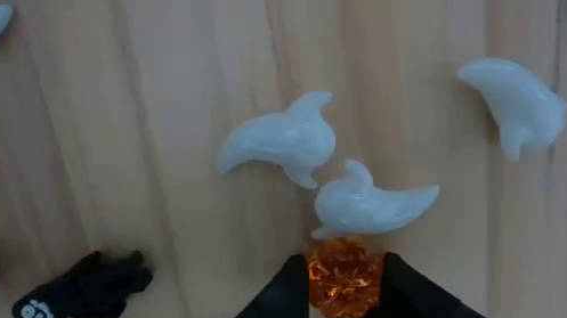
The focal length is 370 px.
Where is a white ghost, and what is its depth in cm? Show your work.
Location: (285, 138)
Opposite edges: (239, 126), (334, 143)
Span in pixels = √((334 - 239)² + (143 - 126)²) = 97 px
Actual span ≈ 2.5 cm
Distance = focal length × actual span / span in pixels = 370 × 2.5 / 97 = 9.5 cm
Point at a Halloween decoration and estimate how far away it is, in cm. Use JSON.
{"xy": [86, 295], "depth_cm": 9.6}
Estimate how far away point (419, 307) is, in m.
0.072
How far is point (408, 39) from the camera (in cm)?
9.5
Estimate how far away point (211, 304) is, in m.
0.108
